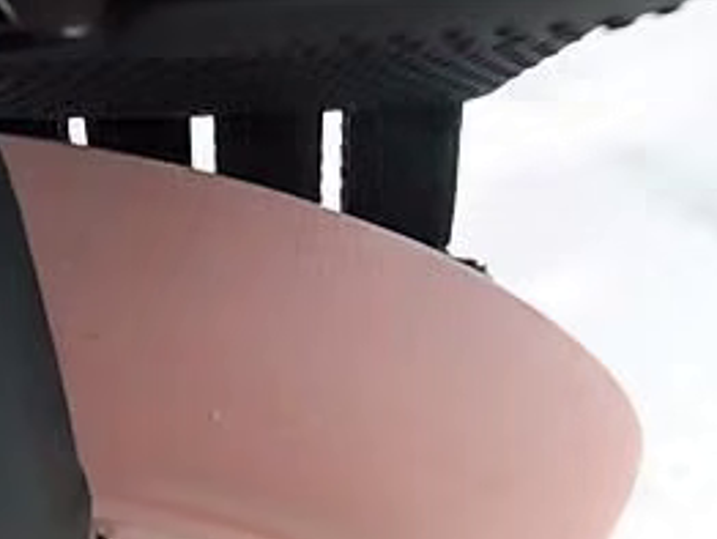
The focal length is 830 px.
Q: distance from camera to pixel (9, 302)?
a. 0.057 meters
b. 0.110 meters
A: a. 0.057 meters
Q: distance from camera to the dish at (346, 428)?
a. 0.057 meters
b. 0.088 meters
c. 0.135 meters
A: b. 0.088 meters
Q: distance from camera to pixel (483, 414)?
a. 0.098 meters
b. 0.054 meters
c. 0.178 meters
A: a. 0.098 meters
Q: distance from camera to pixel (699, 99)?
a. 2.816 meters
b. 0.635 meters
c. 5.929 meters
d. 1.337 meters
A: b. 0.635 meters
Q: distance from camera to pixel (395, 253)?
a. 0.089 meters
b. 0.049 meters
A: a. 0.089 meters
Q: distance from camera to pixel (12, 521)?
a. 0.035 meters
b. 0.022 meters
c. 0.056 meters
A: c. 0.056 meters
